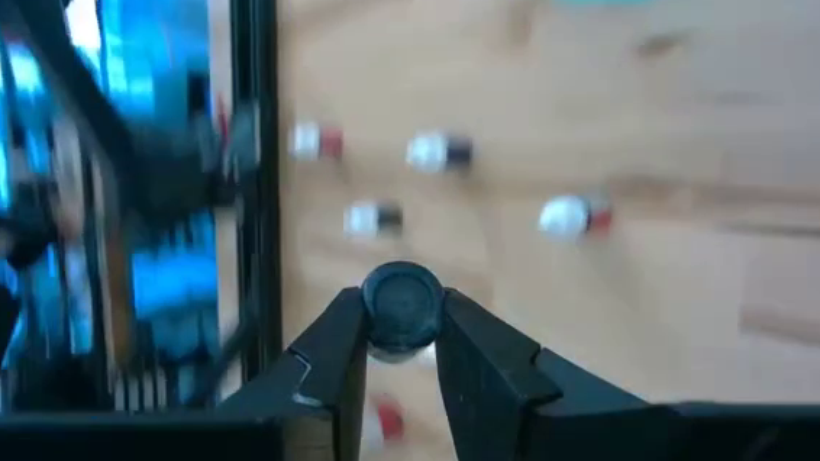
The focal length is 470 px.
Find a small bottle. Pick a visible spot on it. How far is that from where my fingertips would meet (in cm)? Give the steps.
Where the fingertips would meet: pixel (409, 316), depth ~ 10.9 cm
Small bottle: pixel (400, 309), depth ~ 10.1 cm
Forward = object depth - fingertip depth = 10.1 - 10.9 = -0.8 cm
Right of the fingertips ~ -0.3 cm
Down from the fingertips ~ -0.3 cm
Distance = sqrt(forward**2 + right**2 + down**2) = sqrt((-0.8)**2 + (-0.3)**2 + (-0.3)**2) = 0.9 cm
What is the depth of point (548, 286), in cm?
27.5
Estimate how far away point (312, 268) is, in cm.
47.3
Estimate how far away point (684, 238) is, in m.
0.218
